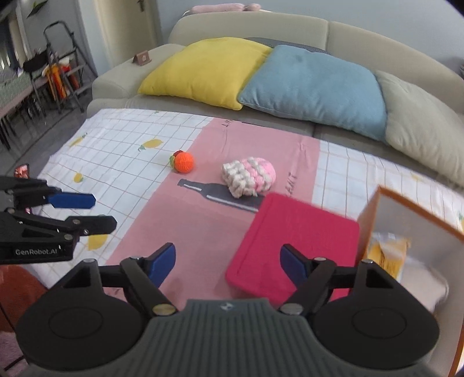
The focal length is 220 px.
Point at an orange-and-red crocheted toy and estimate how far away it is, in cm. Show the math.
Pixel: (182, 161)
Edge pixels: (170, 158), (194, 166)
Apparent size = √((194 - 170)² + (166 - 158)²) = 25 px
Real size ≈ 5.2 cm
Depth = focal length × real size / apparent size = 220 × 5.2 / 25 = 45.8 cm
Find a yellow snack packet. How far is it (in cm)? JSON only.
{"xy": [387, 249], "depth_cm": 20.0}
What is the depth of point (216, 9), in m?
1.00
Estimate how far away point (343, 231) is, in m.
0.21
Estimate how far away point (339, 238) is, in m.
0.20
